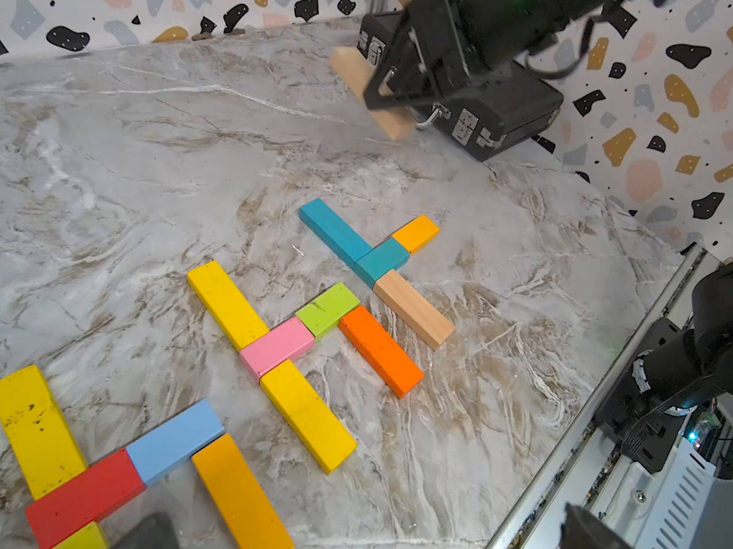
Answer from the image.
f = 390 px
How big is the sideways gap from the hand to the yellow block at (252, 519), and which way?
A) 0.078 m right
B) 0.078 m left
B)
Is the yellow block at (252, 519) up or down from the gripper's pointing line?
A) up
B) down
B)
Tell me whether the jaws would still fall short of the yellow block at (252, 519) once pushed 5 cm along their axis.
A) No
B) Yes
B)
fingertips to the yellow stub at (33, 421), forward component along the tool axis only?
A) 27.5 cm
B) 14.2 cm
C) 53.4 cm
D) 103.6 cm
B)
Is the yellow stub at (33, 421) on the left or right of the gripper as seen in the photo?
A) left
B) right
A)
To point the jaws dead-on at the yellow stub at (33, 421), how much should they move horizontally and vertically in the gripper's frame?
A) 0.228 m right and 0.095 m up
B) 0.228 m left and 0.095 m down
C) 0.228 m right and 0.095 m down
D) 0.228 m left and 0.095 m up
B)
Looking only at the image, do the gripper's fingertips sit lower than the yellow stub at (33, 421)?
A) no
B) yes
B)
